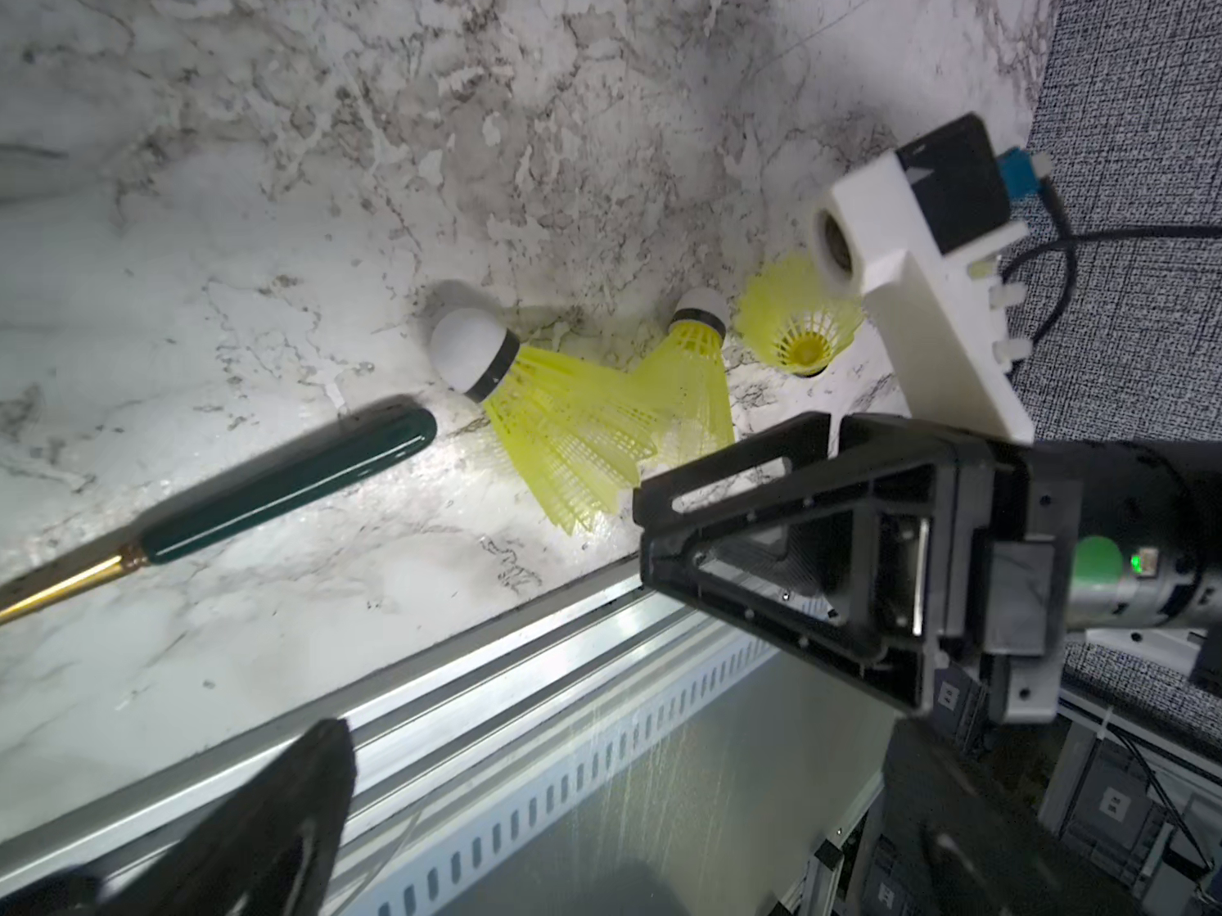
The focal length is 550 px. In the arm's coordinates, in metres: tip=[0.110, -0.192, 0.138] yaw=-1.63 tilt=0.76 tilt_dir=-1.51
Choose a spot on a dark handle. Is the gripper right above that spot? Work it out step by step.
Dark handle: pixel (393, 439)
Spot straight below the gripper: (343, 487)
Error right in the picture ≈ 0.015 m
Error up in the picture ≈ 0.015 m
Picture right, in the arm's axes = (cos(yaw), sin(yaw)) = (cos(-1.63), sin(-1.63)) = (-0.059, -0.998)
Picture up, in the arm's axes = (-sin(yaw), cos(yaw)) = (0.998, -0.059)
Move = error right × picture right + error up × picture up = 0.015 × (-0.059, -0.998) + 0.015 × (0.998, -0.059) = (0.014, -0.016) m
New position = tip + move = (0.110, -0.192) + (0.014, -0.016) = (0.124, -0.208) m
Length of the move = √(0.014² + (-0.016)²) = 0.021 m
Lined up (within 0.02 m)? 0.021 ≥ 0.02, so no
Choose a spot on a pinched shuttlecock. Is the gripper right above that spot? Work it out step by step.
Pinched shuttlecock: pixel (573, 419)
Spot straight below the gripper: (343, 487)
Error right in the picture ≈ 0.064 m
Error up in the picture ≈ 0.018 m
Picture right, in the arm's axes = (cos(yaw), sin(yaw)) = (cos(-1.63), sin(-1.63)) = (-0.059, -0.998)
Picture up, in the arm's axes = (-sin(yaw), cos(yaw)) = (0.998, -0.059)
Move = error right × picture right + error up × picture up = 0.064 × (-0.059, -0.998) + 0.018 × (0.998, -0.059) = (0.014, -0.065) m
New position = tip + move = (0.110, -0.192) + (0.014, -0.065) = (0.124, -0.257) m
Length of the move = √(0.014² + (-0.065)²) = 0.066 m
Lined up (within 0.02 m)? 0.066 ≥ 0.02, so no
